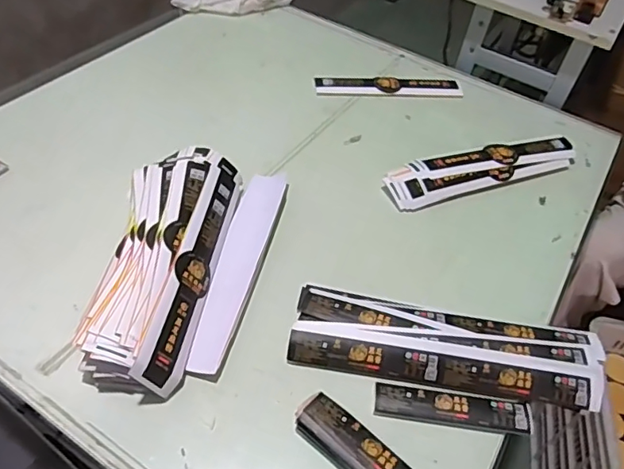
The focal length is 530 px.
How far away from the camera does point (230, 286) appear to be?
0.702 m

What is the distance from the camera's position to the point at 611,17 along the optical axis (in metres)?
1.007

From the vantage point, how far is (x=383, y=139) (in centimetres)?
94.9

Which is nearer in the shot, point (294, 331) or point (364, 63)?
point (294, 331)

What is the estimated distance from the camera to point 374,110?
39.32 inches

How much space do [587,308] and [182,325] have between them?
0.902 metres

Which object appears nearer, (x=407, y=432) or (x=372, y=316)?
(x=407, y=432)

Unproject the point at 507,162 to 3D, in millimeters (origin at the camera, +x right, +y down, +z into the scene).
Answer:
(333, -122, 892)

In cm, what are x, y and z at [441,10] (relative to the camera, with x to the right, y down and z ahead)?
(61.2, -105.9, 248.0)

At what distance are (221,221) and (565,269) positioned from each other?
1.670ft

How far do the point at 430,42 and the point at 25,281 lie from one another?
197.3 cm

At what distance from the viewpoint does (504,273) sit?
760 millimetres

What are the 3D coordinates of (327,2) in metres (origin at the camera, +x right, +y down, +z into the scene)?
(0.067, -1.003, 2.274)

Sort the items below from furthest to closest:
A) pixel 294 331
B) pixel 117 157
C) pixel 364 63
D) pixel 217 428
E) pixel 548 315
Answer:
pixel 364 63 > pixel 117 157 > pixel 548 315 > pixel 294 331 > pixel 217 428

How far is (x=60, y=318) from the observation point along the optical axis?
0.671 metres

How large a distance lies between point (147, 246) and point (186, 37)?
60.0cm

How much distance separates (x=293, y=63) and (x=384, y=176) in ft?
1.181

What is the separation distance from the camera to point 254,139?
926 mm

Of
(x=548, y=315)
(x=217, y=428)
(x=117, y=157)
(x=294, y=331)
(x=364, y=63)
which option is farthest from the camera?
(x=364, y=63)

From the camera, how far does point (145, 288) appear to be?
0.624 metres

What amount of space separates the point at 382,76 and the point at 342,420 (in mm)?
724

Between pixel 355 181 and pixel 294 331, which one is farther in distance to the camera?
pixel 355 181

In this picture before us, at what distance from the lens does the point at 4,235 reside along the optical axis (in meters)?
0.753
